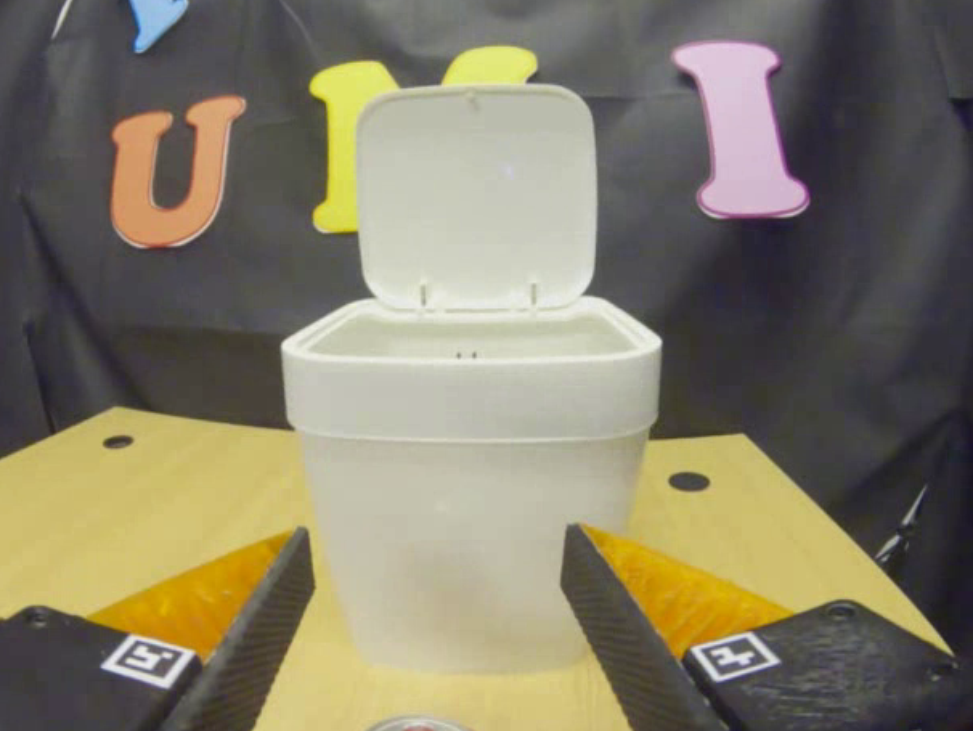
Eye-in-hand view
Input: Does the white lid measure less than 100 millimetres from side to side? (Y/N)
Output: N
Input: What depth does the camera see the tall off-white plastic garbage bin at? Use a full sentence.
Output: The tall off-white plastic garbage bin appears at a camera distance of 233 millimetres.
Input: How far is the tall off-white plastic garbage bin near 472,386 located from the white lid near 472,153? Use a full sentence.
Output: In the real scene, the tall off-white plastic garbage bin near 472,386 and the white lid near 472,153 are separated by 242 millimetres, point to point.
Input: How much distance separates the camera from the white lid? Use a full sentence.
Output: The white lid lies at roughly 392 millimetres from the camera.
